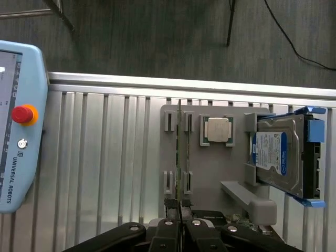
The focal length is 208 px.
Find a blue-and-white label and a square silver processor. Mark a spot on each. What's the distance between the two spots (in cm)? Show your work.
Blue-and-white label: pixel (275, 158), depth ≈ 29.6 cm
Square silver processor: pixel (218, 129), depth ≈ 37.5 cm
Gap in the image plane ≈ 7.6 cm
Depth gap = 37.5 - 29.6 = 7.9 cm
Straight-line distance = √(gap in the image plane² + depth gap²) = √(7.6² + 7.9²) = 11.0 cm
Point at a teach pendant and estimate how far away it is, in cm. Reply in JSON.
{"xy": [15, 126], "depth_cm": 35.4}
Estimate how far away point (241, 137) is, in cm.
39.0
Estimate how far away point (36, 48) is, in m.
0.36
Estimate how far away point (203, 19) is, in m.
1.26
